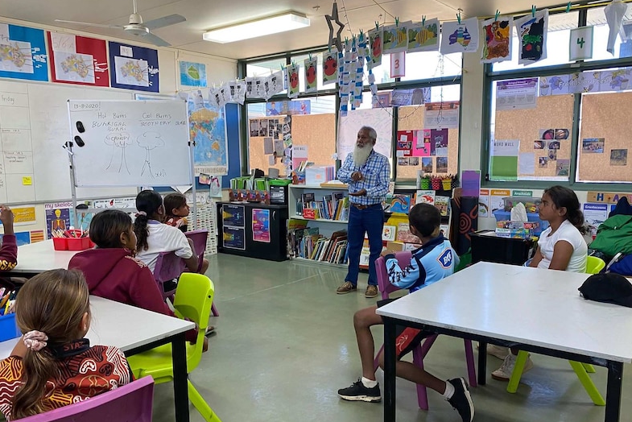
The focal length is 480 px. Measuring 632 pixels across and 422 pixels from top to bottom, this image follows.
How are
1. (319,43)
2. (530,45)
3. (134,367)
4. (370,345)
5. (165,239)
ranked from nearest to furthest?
(134,367) → (370,345) → (165,239) → (530,45) → (319,43)

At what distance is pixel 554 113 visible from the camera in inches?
185

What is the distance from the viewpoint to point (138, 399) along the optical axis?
1.33 metres

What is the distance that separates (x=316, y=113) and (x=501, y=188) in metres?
2.60

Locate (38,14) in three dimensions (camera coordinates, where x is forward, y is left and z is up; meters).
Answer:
(4.71, 2.71, 1.92)

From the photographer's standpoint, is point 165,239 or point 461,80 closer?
point 165,239

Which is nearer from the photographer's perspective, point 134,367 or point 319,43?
point 134,367

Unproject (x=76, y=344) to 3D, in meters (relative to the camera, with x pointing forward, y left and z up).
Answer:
(1.30, 0.64, -0.36)

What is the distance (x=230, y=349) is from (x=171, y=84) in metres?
4.19

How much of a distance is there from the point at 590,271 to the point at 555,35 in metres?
2.89

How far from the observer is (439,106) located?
210 inches

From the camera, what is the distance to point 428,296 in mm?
2087

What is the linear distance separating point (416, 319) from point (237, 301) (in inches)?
116

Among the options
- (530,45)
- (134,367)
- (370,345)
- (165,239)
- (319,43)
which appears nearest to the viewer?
(134,367)

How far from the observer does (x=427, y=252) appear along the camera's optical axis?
8.06 feet

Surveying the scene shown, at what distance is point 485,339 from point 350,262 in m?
3.17

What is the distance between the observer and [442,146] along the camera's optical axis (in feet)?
17.6

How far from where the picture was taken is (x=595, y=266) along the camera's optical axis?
2759mm

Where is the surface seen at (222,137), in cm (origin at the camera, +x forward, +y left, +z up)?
(691, 134, 106)

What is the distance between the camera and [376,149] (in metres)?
5.76

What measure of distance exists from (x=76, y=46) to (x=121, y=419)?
5199 mm

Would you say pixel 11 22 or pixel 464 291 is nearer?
pixel 464 291

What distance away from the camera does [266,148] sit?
6.89 m
